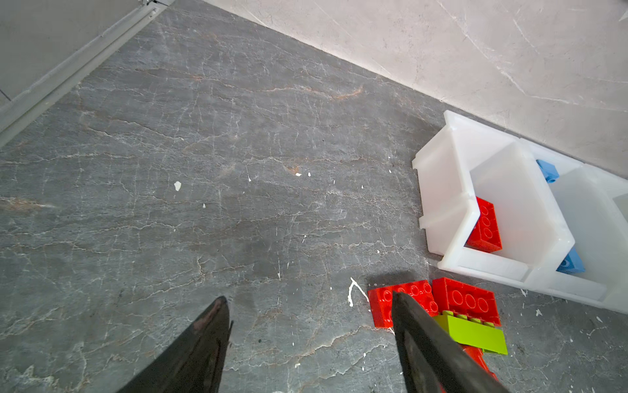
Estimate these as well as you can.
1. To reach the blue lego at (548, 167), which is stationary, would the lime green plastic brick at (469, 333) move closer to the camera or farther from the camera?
farther
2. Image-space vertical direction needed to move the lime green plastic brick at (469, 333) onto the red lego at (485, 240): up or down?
up
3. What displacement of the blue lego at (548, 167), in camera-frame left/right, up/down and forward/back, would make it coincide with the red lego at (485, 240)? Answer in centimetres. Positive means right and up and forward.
-12.0, -9.0, -3.7
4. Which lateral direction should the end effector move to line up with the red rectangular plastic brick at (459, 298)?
right
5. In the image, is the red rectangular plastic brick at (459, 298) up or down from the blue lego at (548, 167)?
down
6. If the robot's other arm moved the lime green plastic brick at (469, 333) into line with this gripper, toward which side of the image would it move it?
left
